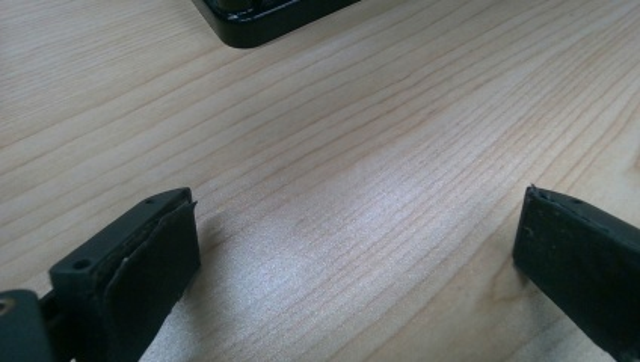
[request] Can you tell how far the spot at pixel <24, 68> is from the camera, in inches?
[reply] 5.2 in.
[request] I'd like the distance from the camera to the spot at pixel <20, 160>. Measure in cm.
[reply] 11.4 cm.
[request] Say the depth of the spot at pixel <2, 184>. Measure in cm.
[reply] 11.0 cm.
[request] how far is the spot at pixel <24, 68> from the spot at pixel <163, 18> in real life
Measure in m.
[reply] 0.058 m.
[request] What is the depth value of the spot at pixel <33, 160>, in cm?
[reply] 11.4 cm.
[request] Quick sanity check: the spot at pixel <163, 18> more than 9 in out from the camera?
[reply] No.
